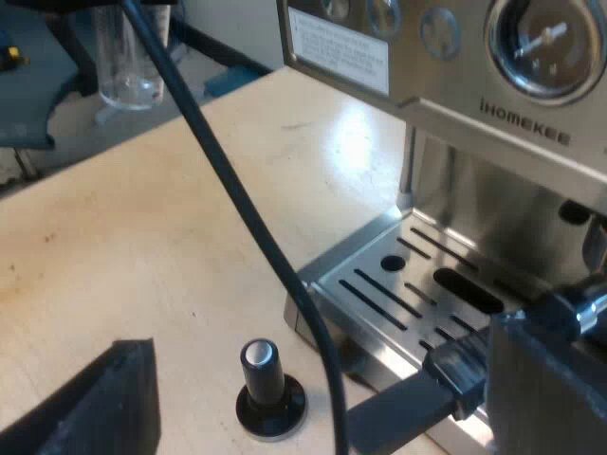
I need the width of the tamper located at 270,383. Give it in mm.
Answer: 44
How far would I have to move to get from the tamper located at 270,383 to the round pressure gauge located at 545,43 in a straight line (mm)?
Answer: 266
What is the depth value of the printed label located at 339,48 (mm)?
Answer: 272
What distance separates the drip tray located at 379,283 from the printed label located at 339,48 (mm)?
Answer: 198
